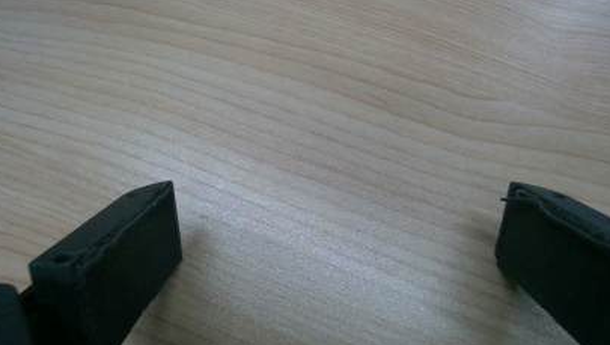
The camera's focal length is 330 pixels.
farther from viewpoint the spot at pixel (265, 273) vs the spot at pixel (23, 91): the spot at pixel (23, 91)
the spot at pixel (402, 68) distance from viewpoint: 5.0 inches
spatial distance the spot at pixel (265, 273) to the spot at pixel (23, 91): 4.6 inches
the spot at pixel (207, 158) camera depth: 4.4 inches
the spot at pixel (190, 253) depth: 3.8 inches
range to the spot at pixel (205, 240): 3.9 inches
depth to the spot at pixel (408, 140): 4.4 inches
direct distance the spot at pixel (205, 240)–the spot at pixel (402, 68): 3.8 inches
